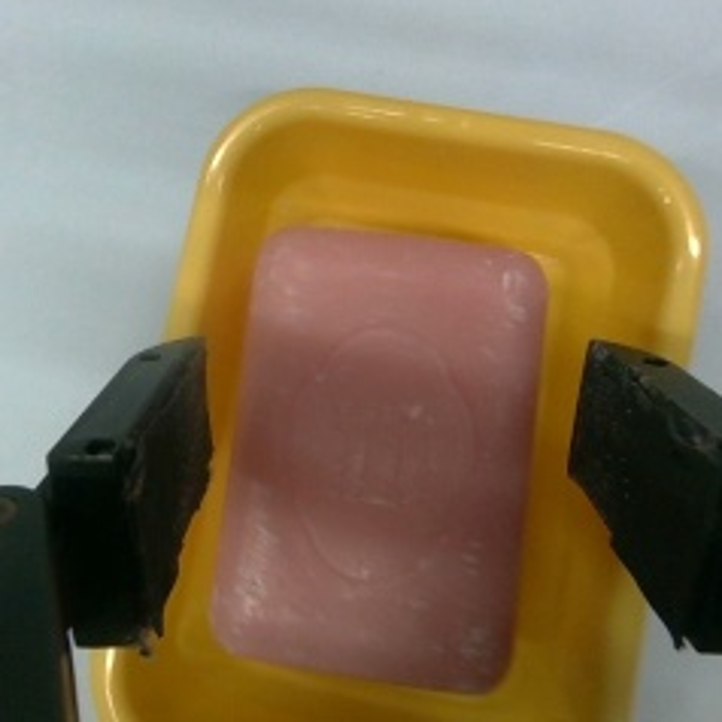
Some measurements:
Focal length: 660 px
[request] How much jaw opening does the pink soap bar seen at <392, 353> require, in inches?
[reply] About 1.7 inches.
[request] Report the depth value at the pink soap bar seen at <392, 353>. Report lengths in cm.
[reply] It's about 9.9 centimetres away.
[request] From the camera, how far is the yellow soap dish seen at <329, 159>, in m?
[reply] About 0.132 metres.
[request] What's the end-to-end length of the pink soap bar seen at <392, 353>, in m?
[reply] About 0.070 metres, I think.
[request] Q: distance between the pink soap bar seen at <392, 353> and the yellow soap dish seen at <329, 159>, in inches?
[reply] Somewhere around 2.1 inches.
